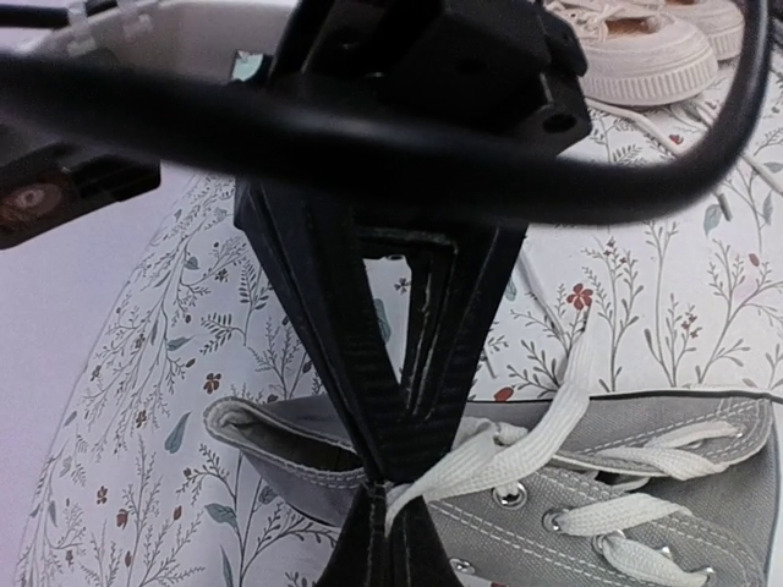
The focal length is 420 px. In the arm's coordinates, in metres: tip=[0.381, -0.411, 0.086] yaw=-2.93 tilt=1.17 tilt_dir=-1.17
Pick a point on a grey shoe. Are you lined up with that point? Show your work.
Grey shoe: at (504, 537)
Where the gripper would land if lowered straight down: (468, 527)
Gap right in the picture ≈ 0.023 m
Gap up in the picture ≈ -0.010 m
Picture right, in the arm's axes = (cos(yaw), sin(yaw)) = (cos(-2.93), sin(-2.93)) = (-0.978, -0.210)
Picture up, in the arm's axes = (-sin(yaw), cos(yaw)) = (0.210, -0.978)
Move = gap right * picture right + gap up * picture up = 0.023 * (-0.978, -0.210) + (-0.010) * (0.210, -0.978) = (-0.025, 0.005) m
Goal = tip + move = (0.381, -0.411) + (-0.025, 0.005) = (0.356, -0.406) m
Length of the move = sqrt((-0.025)^2 + 0.005^2) = 0.025 m
Lined up (within 0.02 m)? 0.025 >= 0.02, so no
